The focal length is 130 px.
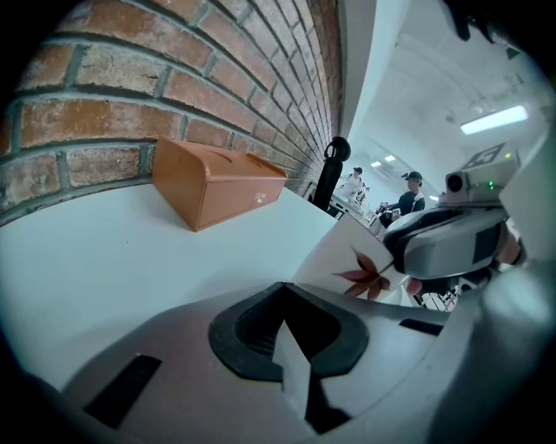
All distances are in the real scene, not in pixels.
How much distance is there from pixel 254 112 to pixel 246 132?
54mm

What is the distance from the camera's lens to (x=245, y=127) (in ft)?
0.915

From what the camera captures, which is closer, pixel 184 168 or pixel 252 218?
pixel 184 168

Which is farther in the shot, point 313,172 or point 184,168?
point 313,172

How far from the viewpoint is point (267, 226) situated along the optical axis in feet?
0.754

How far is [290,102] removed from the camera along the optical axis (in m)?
0.347

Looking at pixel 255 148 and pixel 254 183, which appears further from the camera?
pixel 255 148

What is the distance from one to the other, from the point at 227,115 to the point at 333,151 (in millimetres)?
848

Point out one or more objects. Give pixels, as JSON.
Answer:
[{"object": "cup", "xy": [342, 256]}]

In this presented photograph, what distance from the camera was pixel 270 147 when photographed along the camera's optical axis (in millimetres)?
434

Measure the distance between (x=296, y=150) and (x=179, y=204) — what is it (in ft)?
2.143

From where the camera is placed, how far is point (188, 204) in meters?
0.134

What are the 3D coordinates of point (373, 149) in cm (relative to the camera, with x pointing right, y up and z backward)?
(213.8, 164.1, -243.2)

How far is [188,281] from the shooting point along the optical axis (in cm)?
9.6

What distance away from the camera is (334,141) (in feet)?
2.635

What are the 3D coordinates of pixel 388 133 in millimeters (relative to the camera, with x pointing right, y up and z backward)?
(2222, 1781, -1928)

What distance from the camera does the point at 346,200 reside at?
1634 millimetres

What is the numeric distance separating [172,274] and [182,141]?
20.6 centimetres
